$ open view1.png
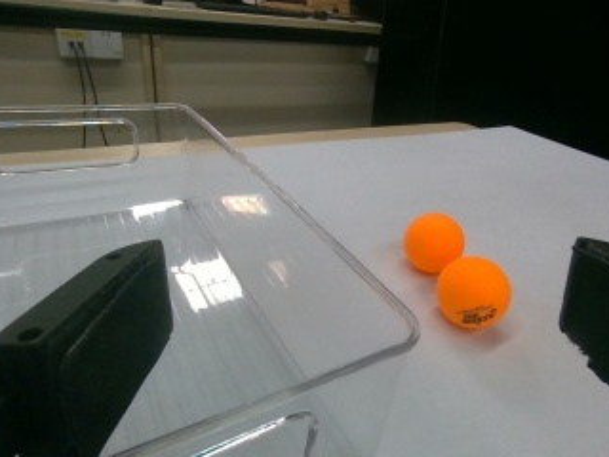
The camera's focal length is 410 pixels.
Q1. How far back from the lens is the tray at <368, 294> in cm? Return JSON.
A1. {"value_cm": 13.2}

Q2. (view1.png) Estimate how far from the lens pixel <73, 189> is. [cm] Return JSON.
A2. {"value_cm": 30.0}

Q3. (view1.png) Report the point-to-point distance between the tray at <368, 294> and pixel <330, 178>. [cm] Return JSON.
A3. {"value_cm": 28.7}

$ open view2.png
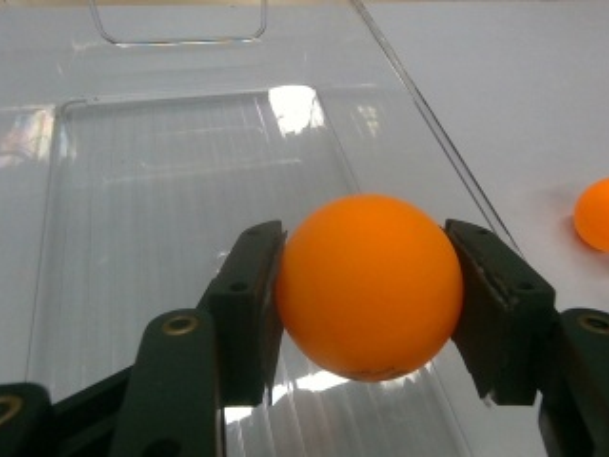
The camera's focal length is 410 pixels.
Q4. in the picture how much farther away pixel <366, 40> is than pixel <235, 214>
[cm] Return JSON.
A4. {"value_cm": 10.3}

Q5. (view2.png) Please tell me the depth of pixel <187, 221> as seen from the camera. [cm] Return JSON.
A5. {"value_cm": 20.7}

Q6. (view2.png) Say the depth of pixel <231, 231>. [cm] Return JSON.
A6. {"value_cm": 20.6}

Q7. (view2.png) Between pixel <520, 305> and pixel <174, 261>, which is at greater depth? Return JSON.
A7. {"value": "pixel <174, 261>"}

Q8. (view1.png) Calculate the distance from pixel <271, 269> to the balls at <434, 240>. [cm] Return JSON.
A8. {"value_cm": 11.3}

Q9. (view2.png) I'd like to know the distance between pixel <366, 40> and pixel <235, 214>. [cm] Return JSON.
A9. {"value_cm": 19.0}

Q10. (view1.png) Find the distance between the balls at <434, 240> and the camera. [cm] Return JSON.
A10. {"value_cm": 25.9}

